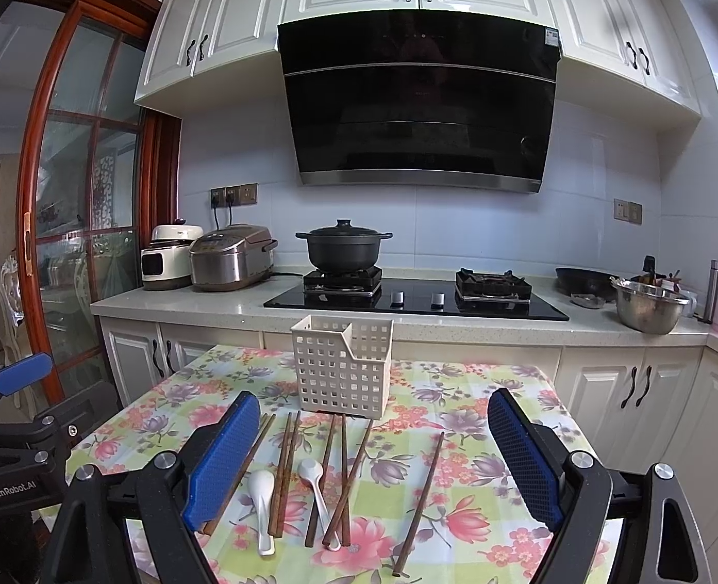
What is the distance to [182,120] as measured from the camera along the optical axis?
129.1cm

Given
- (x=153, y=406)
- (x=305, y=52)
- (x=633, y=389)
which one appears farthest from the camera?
(x=305, y=52)

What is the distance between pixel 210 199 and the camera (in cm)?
134.5

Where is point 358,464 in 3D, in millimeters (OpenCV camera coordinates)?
(-3, 221, 369)

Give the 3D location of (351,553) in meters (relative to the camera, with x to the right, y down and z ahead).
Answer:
(-0.011, 0.256, 0.236)

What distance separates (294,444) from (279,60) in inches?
45.05

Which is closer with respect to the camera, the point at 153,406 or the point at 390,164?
the point at 153,406

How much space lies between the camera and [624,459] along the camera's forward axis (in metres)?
0.654

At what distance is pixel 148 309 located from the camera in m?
0.817

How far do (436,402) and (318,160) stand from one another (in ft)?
3.022

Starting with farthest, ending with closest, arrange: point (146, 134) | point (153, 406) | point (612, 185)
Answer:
point (146, 134) → point (612, 185) → point (153, 406)

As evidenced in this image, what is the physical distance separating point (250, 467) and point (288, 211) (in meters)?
1.096

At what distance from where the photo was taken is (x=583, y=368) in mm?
634

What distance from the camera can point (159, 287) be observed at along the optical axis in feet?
3.455

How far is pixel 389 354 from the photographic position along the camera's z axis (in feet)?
1.581

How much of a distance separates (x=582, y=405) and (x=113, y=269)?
79.83 inches

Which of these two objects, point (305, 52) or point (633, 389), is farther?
point (305, 52)

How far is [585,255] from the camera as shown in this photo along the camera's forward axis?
1.082 meters

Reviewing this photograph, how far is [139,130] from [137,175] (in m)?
0.234

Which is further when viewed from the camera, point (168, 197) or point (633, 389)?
point (168, 197)

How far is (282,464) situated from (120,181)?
59.93 inches

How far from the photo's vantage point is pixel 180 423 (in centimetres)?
43.8

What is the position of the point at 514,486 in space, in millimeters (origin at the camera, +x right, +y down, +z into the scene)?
(191, 239, 307)
